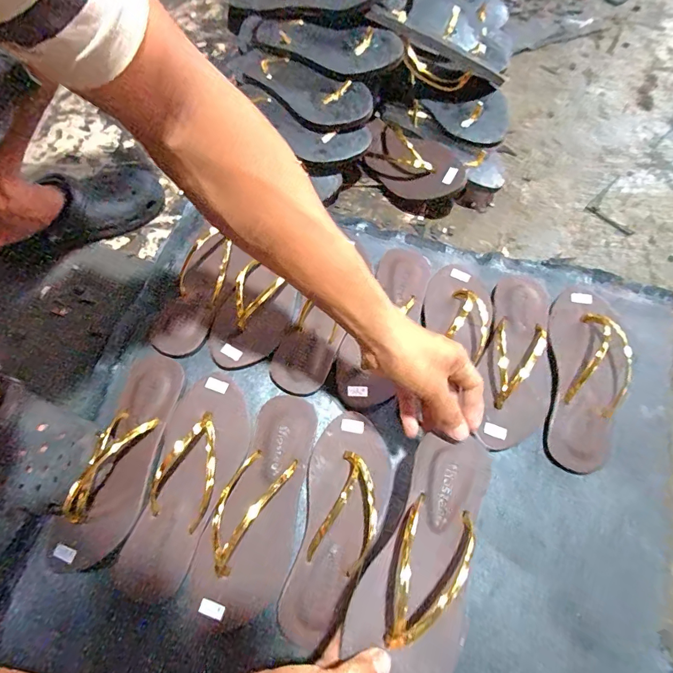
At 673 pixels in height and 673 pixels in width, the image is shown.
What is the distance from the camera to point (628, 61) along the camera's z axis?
75.3 cm

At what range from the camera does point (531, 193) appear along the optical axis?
0.641 meters

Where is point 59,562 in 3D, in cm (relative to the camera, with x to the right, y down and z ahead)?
(-29.0, 23.6, 41.9)

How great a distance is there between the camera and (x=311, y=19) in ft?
1.975

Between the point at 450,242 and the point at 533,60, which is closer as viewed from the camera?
the point at 450,242

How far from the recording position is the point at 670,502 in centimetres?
47.4

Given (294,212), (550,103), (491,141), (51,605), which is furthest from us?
(550,103)

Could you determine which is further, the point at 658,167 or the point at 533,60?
the point at 533,60

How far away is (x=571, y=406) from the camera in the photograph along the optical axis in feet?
1.590

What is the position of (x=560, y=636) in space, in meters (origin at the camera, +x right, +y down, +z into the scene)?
(0.233, 0.312, 0.416)

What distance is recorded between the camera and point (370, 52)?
561 mm

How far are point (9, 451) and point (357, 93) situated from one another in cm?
61.8

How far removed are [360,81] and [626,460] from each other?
60.5 cm

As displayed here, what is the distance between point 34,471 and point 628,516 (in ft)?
2.159

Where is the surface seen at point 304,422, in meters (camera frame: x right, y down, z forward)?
(-0.038, 0.100, 0.468)

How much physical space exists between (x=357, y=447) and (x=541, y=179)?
0.526 meters

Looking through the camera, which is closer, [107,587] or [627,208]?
[107,587]

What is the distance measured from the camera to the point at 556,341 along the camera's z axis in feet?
1.693

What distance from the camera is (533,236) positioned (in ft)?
2.004

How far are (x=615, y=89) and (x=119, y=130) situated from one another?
885 millimetres

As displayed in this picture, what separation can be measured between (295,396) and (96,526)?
247 mm

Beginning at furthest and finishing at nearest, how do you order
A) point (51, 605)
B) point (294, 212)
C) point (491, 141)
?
point (491, 141) → point (51, 605) → point (294, 212)

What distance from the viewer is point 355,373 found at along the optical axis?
0.493 meters
